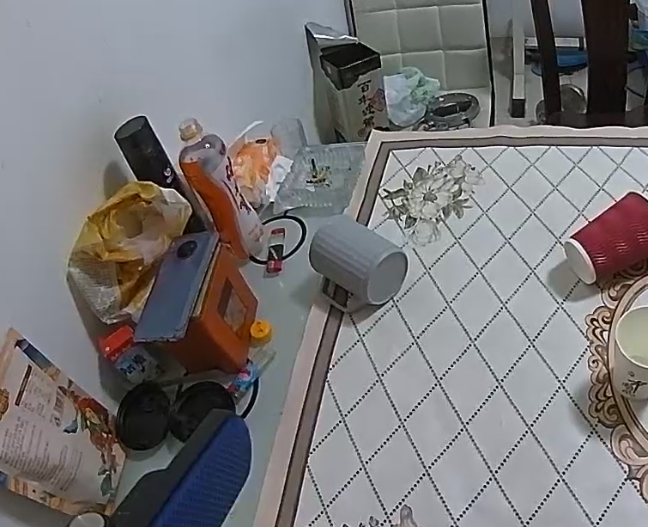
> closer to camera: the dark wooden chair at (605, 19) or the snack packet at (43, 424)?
The snack packet.
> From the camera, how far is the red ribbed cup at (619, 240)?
About 53.5 cm.
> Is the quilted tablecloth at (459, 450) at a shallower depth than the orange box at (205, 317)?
Yes.
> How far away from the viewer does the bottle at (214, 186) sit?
About 69.5 cm.
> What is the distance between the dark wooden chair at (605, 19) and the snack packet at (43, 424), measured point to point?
About 144.4 cm.
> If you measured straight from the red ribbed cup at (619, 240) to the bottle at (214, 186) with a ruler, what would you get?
About 51.6 cm.
